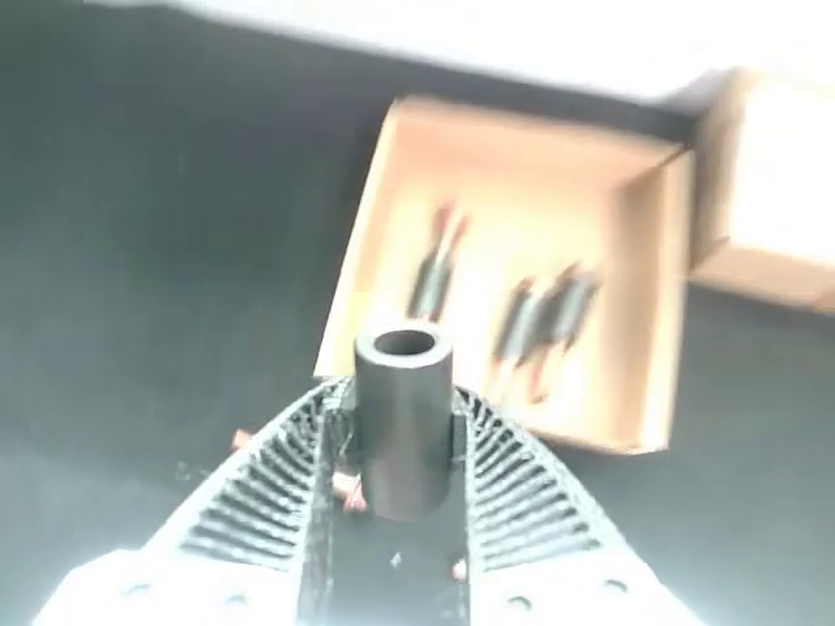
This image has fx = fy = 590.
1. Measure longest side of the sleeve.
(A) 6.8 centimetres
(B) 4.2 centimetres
(B) 4.2 centimetres
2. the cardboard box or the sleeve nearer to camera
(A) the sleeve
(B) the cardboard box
(A) the sleeve
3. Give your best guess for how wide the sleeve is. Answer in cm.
2.0 centimetres
